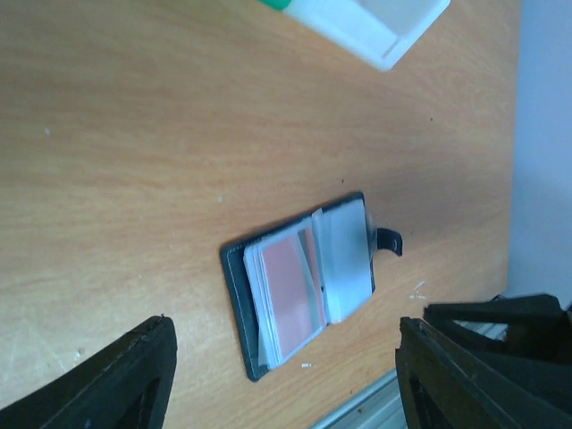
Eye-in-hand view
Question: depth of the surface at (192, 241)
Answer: 21.5 cm.

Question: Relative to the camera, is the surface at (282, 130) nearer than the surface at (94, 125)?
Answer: No.

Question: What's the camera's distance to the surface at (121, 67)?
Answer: 18.1 cm.

